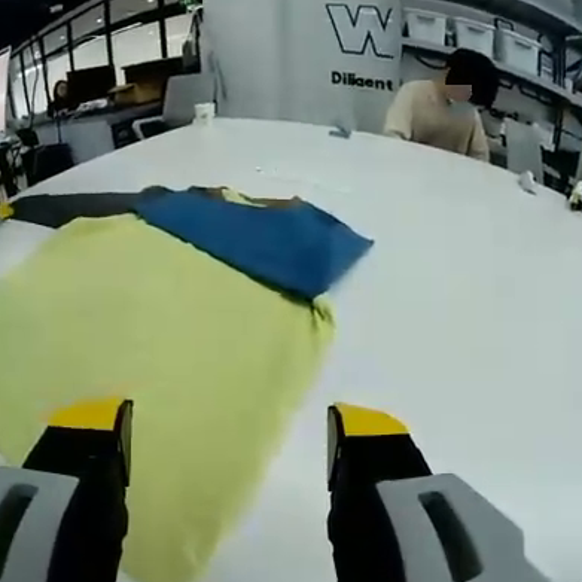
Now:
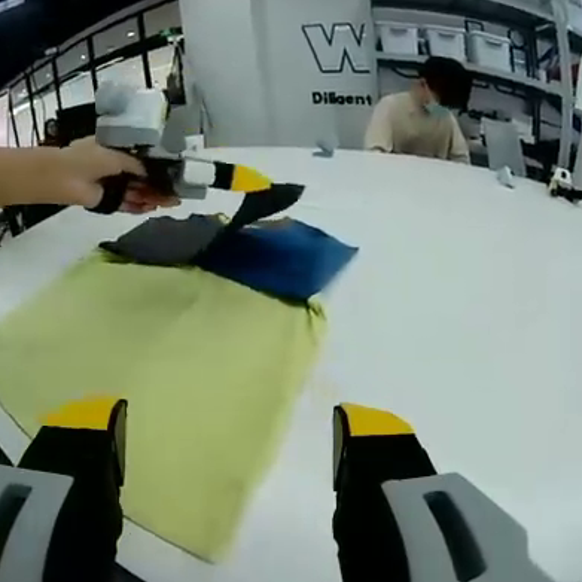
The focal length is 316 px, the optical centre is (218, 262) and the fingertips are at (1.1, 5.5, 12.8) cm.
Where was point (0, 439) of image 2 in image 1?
out of view
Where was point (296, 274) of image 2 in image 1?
[303, 266]
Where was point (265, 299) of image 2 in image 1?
[268, 292]
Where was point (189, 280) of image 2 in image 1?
[187, 262]
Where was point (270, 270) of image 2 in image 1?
[275, 258]
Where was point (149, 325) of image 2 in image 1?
[141, 309]
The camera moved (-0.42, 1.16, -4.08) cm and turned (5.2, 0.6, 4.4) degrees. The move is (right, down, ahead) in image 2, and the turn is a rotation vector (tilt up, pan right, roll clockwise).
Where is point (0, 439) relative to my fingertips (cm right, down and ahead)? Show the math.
Same point in image 1: out of view, so can't triangulate
Estimated depth: about 19.3 cm
Right of the camera: about -18.9 cm
Down from the camera: about 15.5 cm
Offset = (right, down, depth) - fingertips = (-18.9, 15.5, 19.3) - (1.1, 5.5, 12.8) = (-20.0, 10.0, 6.5) cm
Between the fingers? no
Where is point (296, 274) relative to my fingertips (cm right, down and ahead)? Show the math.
Same point in image 1: (303, 266)
Lens distortion: small
With the camera's turn undone = (303, 266) rotated by (-5.2, -0.6, -4.4) degrees = (301, 288)
Parallax in y = 288 - 274 = 14 px
Pixels from centre = 288 - 262 = 26 px
Depth = (focal length * move down - pixels from centre * move ahead) / parallax = (316 * 1.16 - 26 * (-4.08)) / 14 = (366.56 - (-106.08)) / 14 = 472.64 / 14 = 33.8 cm
Right of the camera: about 8.6 cm
Down from the camera: about 1.4 cm
Offset = (right, down, depth) - fingertips = (8.6, 1.4, 33.8) - (1.1, 5.5, 12.8) = (7.5, -4.1, 21.0) cm
Between the fingers? no
